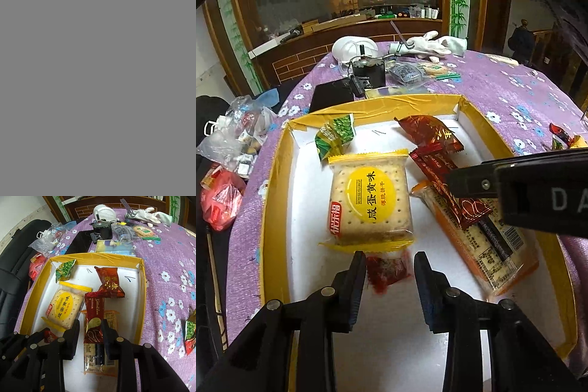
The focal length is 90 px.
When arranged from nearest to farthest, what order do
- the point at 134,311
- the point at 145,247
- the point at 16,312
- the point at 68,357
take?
the point at 68,357 → the point at 134,311 → the point at 145,247 → the point at 16,312

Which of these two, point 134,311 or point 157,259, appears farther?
point 157,259

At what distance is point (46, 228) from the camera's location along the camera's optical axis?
0.836m

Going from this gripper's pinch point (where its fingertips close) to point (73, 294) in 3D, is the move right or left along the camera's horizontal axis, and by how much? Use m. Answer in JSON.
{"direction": "left", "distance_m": 0.040}

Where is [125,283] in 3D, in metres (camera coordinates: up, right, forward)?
(0.022, 0.058, 0.187)

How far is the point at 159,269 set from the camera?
184 millimetres

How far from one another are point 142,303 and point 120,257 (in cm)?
10.0

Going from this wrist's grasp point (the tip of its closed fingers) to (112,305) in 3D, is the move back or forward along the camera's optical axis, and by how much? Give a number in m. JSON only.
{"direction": "forward", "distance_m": 0.047}

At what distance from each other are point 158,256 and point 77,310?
25.0 centimetres

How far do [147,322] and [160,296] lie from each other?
0.059m

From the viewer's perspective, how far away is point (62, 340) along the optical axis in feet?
0.236

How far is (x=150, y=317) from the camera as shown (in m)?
0.152

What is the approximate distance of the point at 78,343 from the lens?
15.5 cm

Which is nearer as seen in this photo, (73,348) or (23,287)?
(73,348)

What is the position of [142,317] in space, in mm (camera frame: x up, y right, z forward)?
(-33, 65, 120)

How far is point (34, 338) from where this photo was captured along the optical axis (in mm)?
115

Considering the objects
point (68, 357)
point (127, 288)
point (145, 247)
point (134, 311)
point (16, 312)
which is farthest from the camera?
point (16, 312)

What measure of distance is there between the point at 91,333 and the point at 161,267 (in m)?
0.216

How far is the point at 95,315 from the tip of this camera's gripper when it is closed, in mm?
18

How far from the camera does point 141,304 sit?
0.139 meters

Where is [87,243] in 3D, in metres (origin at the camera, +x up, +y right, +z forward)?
(0.159, -0.029, 0.263)

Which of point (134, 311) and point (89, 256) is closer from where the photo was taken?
point (134, 311)

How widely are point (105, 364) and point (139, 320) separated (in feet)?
0.287

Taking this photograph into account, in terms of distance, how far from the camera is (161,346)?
0.388ft

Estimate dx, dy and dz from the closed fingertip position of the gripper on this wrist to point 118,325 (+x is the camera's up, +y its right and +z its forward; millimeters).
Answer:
(-15, 47, 30)

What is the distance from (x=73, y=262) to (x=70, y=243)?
142 mm

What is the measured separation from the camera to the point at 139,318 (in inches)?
5.36
